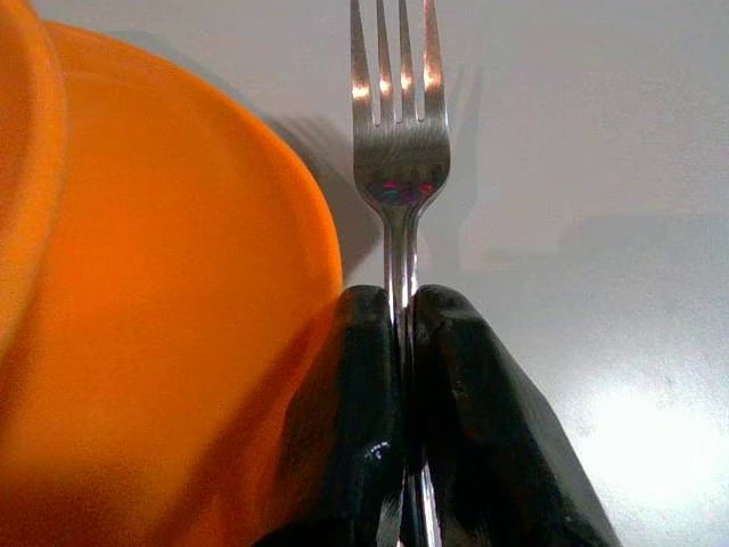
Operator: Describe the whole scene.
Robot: A silver four-tined fork lies between the two black fingers of a gripper, with its tines pointing away from the camera. To the left are orange, rounded dishes, one partly cut off at the edge. The surface beneath is pale and glossy, with soft shadows and a bright glare at the lower right.
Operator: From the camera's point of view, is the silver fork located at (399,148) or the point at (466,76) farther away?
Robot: point at (466,76)
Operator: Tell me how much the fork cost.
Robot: I can't tell what the fork cost from a photo.
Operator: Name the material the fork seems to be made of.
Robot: Shiny metal, likely stainless steel.
